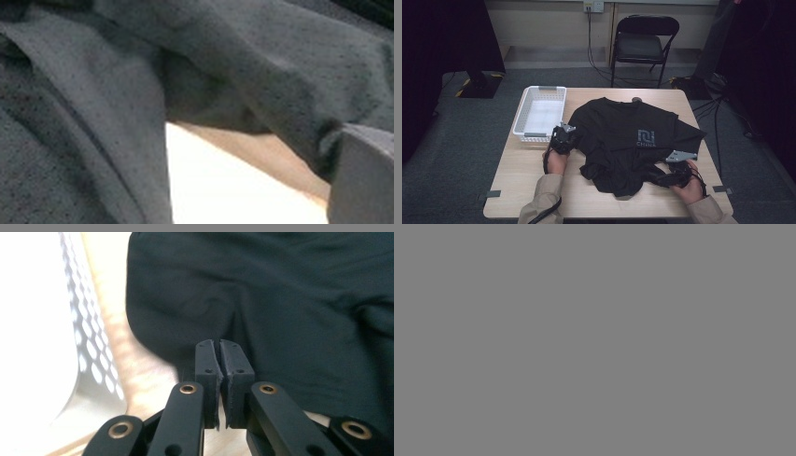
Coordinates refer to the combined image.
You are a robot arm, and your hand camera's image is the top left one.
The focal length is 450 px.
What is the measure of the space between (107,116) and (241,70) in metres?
0.030

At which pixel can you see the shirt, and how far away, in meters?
(89, 132), 0.093 meters

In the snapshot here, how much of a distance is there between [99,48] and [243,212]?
0.187 feet

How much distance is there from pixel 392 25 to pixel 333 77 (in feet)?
0.190

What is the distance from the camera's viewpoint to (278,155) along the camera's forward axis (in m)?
0.120

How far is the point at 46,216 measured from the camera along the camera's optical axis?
9.0 cm

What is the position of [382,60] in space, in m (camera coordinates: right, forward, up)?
(0.040, 0.108, 0.011)

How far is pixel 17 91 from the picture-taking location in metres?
0.102

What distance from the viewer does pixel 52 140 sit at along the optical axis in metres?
0.099

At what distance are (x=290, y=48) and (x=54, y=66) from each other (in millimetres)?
53

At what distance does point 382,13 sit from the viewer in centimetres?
15.0

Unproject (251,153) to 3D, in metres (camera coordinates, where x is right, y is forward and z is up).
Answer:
(0.013, 0.117, -0.010)

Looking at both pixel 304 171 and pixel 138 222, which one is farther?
pixel 304 171

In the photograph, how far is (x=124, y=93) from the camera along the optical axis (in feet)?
0.331

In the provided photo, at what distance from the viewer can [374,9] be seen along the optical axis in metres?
0.151

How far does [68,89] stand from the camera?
94mm
